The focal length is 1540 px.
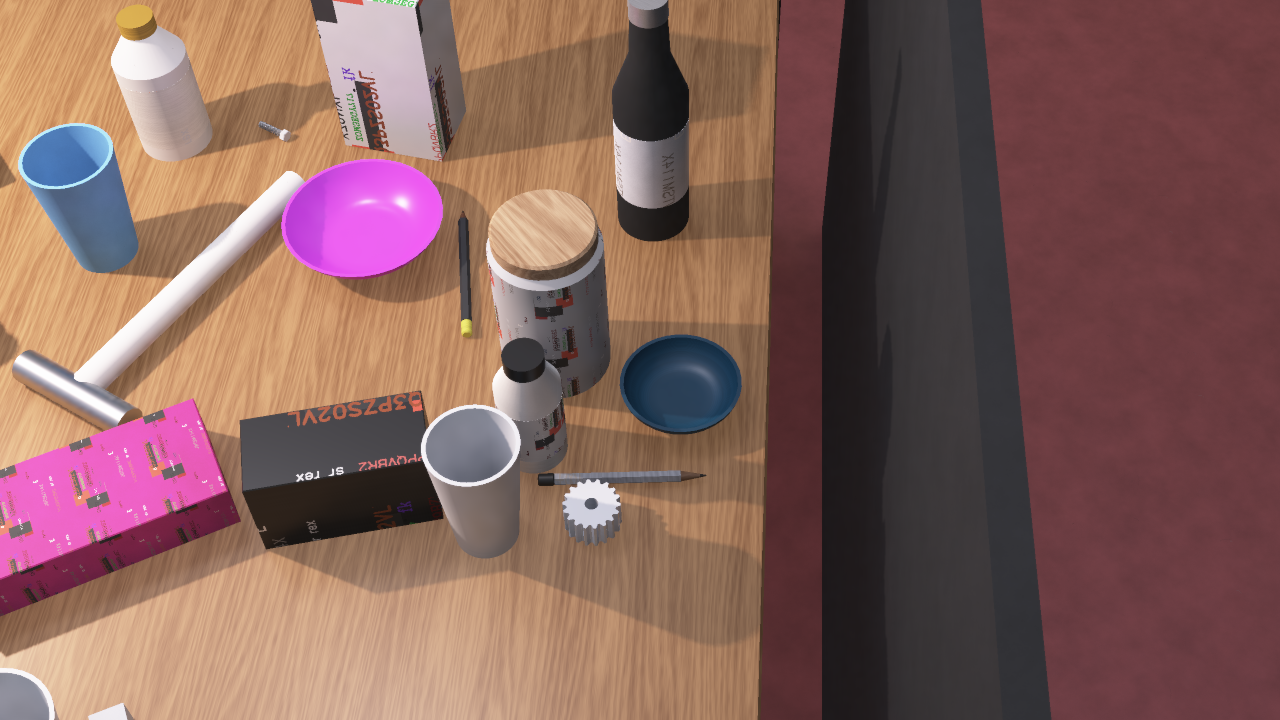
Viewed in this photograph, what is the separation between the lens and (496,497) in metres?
1.029

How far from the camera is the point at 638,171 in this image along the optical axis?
1.219 metres

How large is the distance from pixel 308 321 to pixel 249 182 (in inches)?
6.81

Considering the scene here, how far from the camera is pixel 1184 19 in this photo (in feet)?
8.313

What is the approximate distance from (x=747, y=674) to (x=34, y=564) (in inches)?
19.43

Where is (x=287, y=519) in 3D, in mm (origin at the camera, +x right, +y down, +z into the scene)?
(-248, 112, 1082)

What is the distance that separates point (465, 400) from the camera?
1185 mm

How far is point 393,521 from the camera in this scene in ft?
3.638

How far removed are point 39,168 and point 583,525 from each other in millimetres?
533

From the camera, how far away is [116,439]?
111.8cm

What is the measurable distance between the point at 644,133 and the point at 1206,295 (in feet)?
4.172

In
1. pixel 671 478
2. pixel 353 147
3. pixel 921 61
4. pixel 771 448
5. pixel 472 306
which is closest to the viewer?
pixel 921 61

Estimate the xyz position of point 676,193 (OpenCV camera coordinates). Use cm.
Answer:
(3.0, -13.5, 124.6)

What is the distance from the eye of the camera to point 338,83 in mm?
1300

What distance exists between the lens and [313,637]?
1.063 meters

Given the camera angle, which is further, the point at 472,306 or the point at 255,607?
the point at 472,306

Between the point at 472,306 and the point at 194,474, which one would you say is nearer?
the point at 194,474

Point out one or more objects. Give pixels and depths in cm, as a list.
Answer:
- box (337, 470): 105.5 cm
- pencil (465, 276): 125.1 cm
